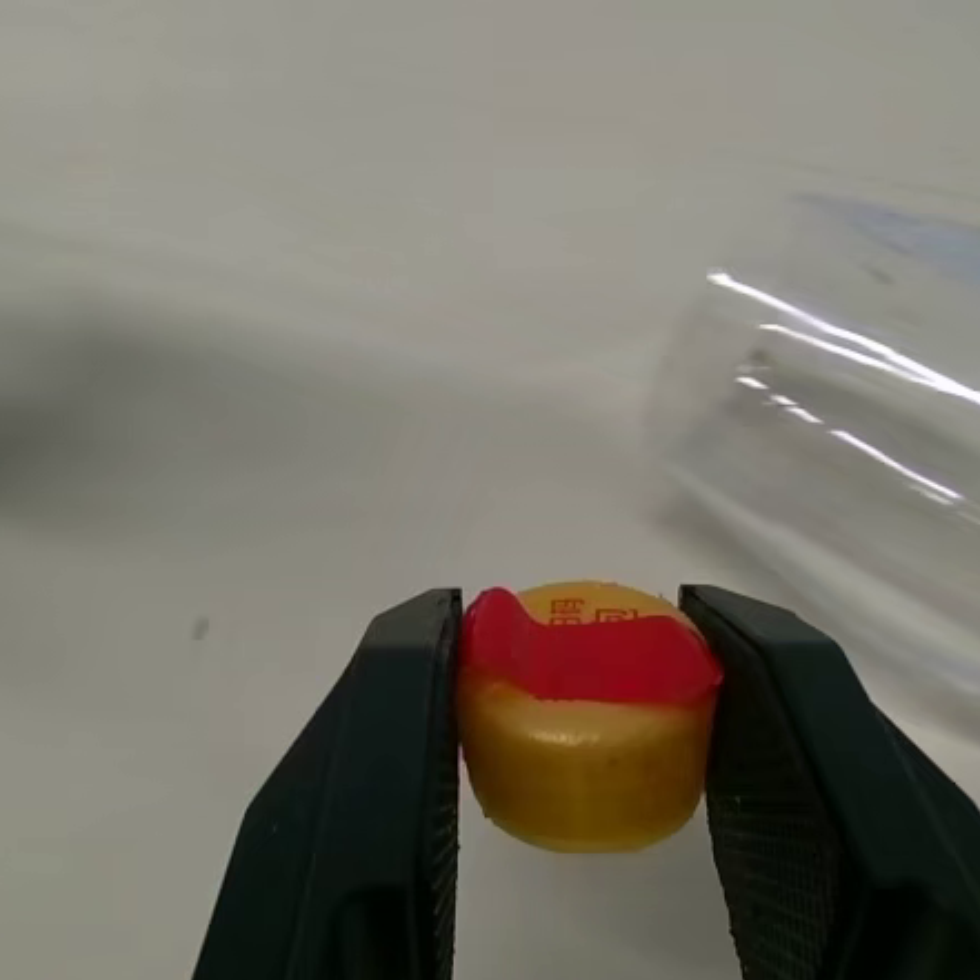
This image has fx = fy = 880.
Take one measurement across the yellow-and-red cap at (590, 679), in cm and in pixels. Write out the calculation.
Physical span ≈ 2.7 cm
Opposite edges: (590, 583), (590, 852)
Span in pixels = 852 − 583 = 269 px
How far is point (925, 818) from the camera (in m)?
0.062
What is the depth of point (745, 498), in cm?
19.3
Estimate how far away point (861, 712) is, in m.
0.070
